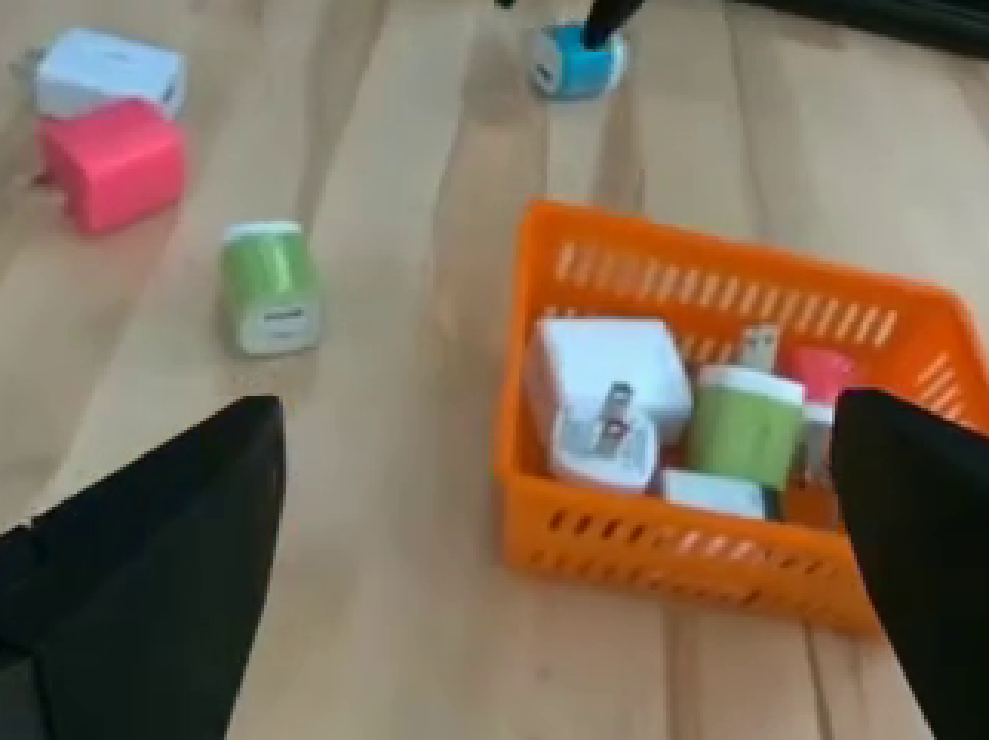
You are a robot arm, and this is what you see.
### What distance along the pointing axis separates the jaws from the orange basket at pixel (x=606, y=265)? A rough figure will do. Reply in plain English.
Ignoring sideways offset, the orange basket at pixel (x=606, y=265) is ahead of the fingertips along the tool axis by 22 centimetres.

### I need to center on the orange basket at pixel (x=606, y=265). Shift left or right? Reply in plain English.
To grasp the orange basket at pixel (x=606, y=265), the jaws have to slide right.

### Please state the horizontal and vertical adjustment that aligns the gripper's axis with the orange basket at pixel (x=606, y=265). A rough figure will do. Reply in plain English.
Aligning the claw with the orange basket at pixel (x=606, y=265) in gripper coordinates takes 3 centimetres right and 6 centimetres down.

